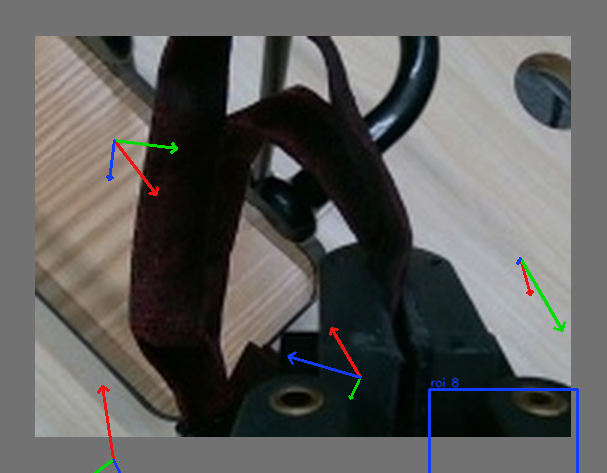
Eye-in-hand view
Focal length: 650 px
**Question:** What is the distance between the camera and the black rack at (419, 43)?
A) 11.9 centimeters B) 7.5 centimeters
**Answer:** A

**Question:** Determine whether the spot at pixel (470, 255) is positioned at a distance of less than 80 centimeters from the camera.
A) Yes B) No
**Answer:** A

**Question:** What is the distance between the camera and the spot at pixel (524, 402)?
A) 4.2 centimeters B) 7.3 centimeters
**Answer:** B

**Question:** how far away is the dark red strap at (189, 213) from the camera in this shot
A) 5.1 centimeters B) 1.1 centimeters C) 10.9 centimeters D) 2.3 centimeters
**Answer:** C

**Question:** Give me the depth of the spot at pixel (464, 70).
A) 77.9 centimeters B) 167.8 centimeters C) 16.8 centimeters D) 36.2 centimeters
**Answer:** D

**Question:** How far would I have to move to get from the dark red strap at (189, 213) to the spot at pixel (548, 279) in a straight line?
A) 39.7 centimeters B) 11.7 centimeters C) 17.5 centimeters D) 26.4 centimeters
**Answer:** D

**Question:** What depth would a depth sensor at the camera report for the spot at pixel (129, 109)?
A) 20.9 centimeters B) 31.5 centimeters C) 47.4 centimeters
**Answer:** B

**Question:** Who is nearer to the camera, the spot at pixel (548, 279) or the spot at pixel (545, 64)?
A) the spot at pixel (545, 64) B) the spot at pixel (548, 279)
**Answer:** B

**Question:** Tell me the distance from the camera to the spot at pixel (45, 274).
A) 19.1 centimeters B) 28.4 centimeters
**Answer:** B

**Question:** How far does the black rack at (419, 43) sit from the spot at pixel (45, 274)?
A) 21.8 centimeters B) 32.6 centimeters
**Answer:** A

